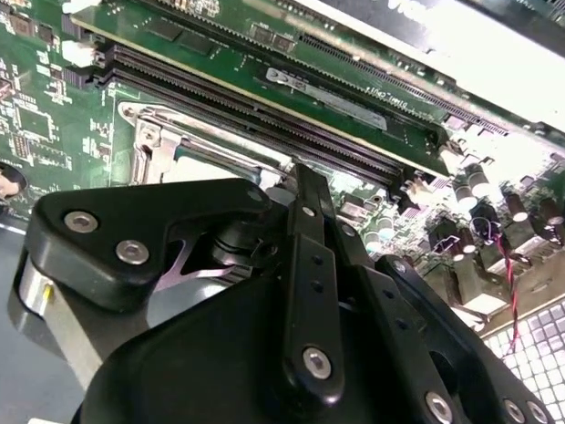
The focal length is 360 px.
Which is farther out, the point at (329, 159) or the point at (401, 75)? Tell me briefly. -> The point at (329, 159), by depth.
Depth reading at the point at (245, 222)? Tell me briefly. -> It's about 0.109 metres away.
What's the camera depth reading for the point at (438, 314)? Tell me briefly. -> About 0.106 metres.
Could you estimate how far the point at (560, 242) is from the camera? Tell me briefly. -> I'd estimate 0.170 metres.
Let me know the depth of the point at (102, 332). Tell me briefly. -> It's about 0.069 metres away.
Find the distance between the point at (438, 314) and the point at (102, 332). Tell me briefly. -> Roughly 0.089 metres.
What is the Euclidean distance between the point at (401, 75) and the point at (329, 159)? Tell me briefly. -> It comes to 0.099 metres.
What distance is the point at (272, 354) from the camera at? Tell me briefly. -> The depth is 0.069 metres.
